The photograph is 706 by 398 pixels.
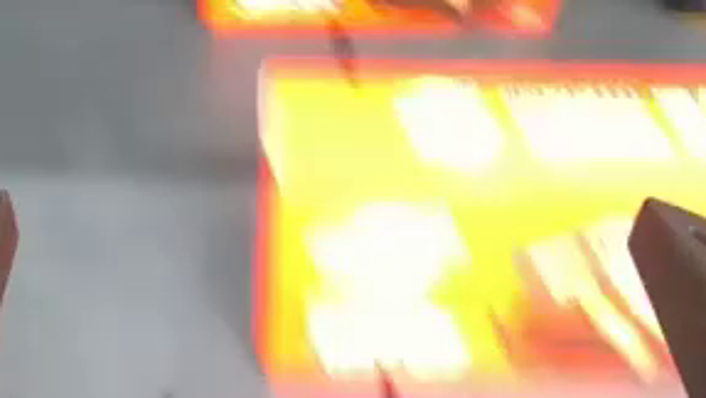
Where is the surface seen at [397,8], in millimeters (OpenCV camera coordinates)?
(22, -100, 438)

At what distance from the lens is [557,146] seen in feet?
0.807

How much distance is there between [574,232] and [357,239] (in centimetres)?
6.5

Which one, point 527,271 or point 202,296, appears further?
point 202,296

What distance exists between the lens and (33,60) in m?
0.395

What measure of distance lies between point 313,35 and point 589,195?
229mm

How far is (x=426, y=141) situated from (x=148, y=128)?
17.2 centimetres

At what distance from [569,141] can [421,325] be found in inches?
3.01

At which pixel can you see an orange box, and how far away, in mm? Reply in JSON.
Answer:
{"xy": [571, 222], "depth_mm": 246}

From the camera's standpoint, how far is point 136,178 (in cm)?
34.6

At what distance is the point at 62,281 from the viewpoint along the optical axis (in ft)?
0.996

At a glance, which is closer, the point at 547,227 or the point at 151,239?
the point at 547,227

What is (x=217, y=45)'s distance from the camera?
1.374ft

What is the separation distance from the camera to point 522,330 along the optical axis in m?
0.280

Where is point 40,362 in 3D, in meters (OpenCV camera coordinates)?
(-0.113, 0.059, 0.277)

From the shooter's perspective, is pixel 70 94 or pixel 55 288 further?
pixel 70 94

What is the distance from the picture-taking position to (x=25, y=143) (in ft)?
1.159

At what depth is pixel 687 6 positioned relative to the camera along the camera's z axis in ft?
1.533
